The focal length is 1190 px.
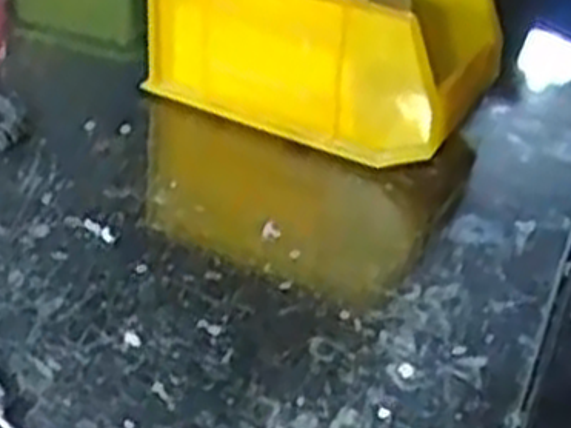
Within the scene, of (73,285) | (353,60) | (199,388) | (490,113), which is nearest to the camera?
(199,388)

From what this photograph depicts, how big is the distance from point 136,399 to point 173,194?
134mm

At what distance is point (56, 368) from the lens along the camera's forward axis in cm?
47.9

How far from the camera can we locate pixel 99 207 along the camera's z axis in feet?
1.84

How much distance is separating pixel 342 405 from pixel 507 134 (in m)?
0.23

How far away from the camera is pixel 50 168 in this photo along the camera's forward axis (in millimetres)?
589

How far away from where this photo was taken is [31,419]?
0.45 metres

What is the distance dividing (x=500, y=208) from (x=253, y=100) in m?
0.14

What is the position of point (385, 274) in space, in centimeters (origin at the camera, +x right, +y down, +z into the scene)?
(4.5, 2.7, 53.7)

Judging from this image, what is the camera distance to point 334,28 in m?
0.57

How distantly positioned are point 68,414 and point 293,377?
0.09 m

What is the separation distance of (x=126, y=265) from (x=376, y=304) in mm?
112

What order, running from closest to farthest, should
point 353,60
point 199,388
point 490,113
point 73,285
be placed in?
point 199,388 → point 73,285 → point 353,60 → point 490,113

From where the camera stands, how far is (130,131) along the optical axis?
24.64 inches

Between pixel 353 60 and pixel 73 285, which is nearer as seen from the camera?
pixel 73 285

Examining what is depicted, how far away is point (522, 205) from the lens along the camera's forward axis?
0.59 metres

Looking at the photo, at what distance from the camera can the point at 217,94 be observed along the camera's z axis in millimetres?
631

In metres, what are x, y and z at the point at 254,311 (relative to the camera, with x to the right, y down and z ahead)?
(-0.013, 0.042, 0.511)

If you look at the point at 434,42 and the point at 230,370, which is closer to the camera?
the point at 230,370

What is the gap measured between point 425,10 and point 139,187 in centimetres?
19.4

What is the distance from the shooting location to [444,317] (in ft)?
1.69

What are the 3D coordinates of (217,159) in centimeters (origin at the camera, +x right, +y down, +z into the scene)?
(-3.6, -2.9, 63.2)
